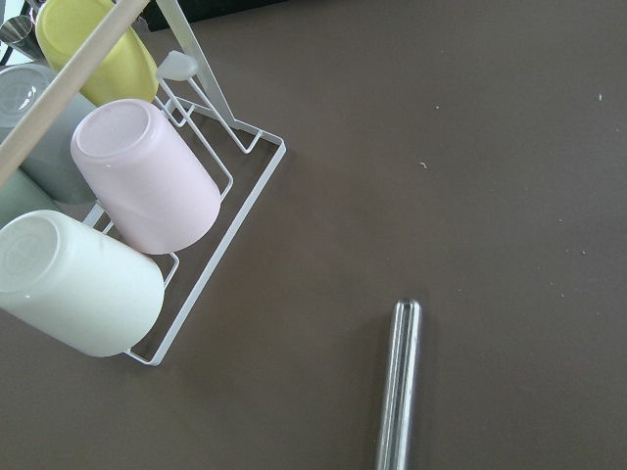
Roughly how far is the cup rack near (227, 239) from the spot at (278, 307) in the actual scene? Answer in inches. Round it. It comes to 3 inches.
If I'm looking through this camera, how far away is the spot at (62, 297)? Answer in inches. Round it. Approximately 10 inches.
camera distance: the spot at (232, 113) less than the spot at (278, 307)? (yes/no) No.
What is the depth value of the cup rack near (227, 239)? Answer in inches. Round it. The depth is 16 inches.
